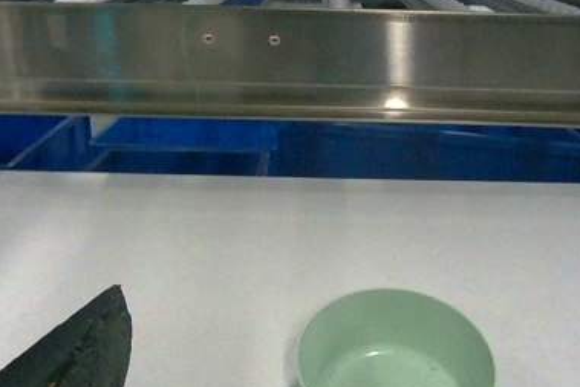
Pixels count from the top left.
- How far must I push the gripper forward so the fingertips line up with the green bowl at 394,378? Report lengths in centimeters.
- 20.8 centimeters
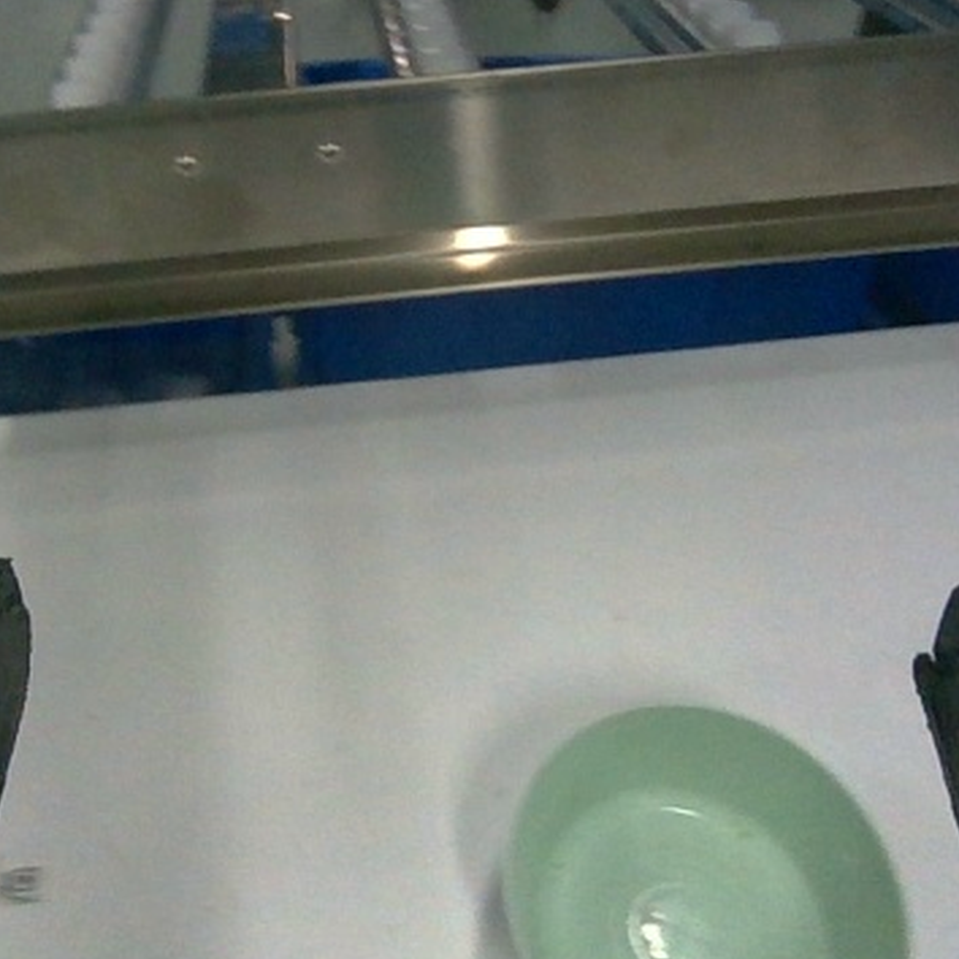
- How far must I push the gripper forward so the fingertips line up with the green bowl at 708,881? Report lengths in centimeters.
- 15.4 centimeters
